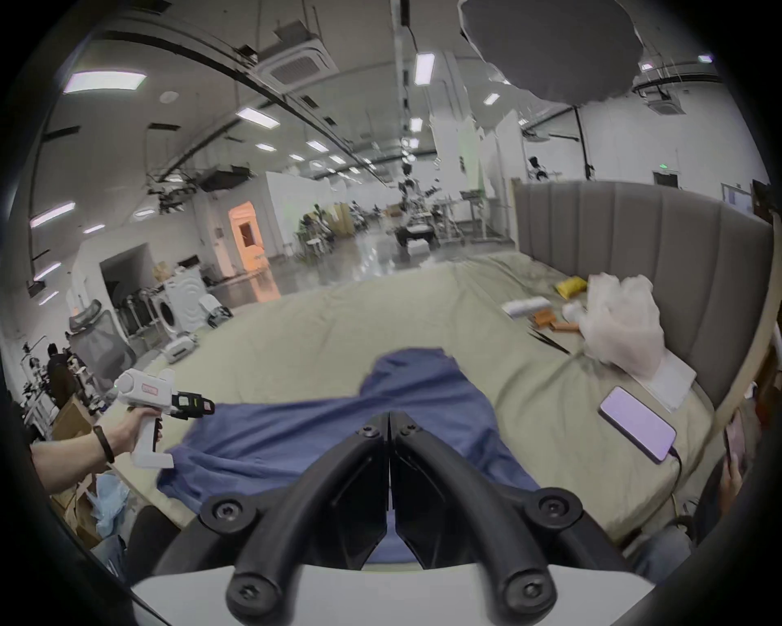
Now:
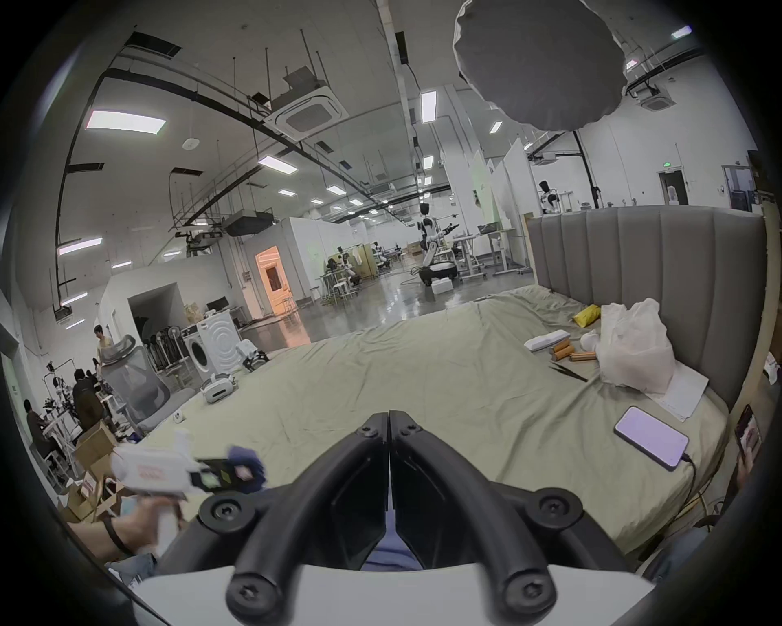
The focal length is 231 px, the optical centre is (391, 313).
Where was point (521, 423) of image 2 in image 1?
[496, 392]
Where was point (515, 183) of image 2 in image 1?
[504, 154]
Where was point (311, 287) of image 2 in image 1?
[284, 243]
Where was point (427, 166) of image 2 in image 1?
[414, 129]
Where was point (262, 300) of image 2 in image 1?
[234, 257]
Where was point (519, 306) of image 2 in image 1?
[498, 270]
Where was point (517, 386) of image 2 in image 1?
[493, 351]
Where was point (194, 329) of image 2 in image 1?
[162, 288]
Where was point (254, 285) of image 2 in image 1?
[227, 241]
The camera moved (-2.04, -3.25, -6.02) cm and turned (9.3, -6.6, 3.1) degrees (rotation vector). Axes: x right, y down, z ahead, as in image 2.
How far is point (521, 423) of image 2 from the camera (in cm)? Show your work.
In image 1: (496, 392)
Lens distortion: too large to triangulate
Depth ≈ 38.1 cm
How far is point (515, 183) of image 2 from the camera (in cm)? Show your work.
In image 1: (504, 154)
Lens distortion: too large to triangulate
Depth ≈ 260.8 cm
